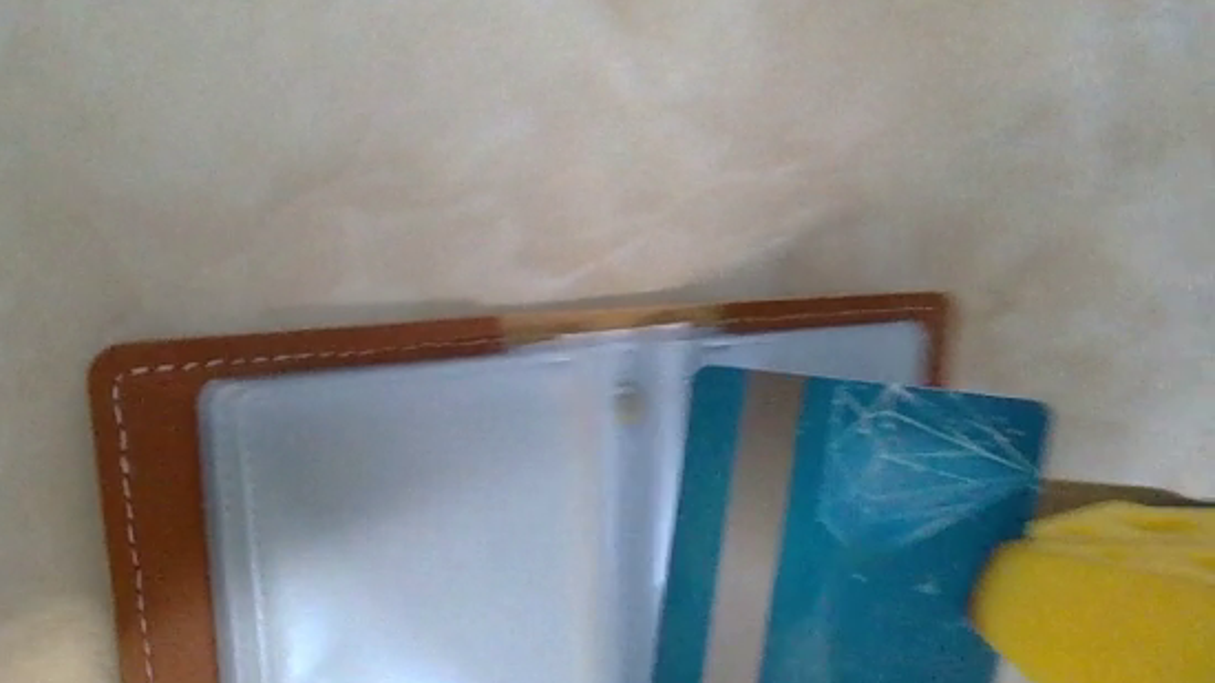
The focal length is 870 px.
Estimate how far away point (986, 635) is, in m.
0.13
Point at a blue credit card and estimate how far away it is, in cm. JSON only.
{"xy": [844, 513], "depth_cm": 13.3}
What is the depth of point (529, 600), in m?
0.13
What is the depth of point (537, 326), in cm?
13.6
